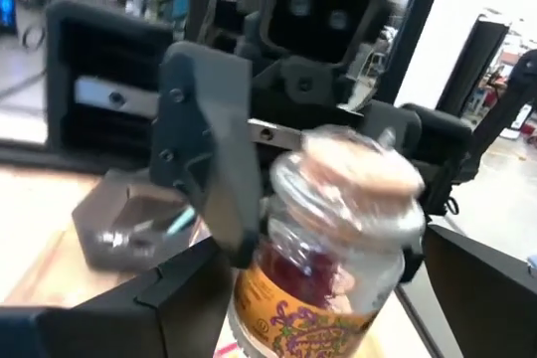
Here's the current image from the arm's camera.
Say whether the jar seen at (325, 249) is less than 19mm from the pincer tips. Nope.
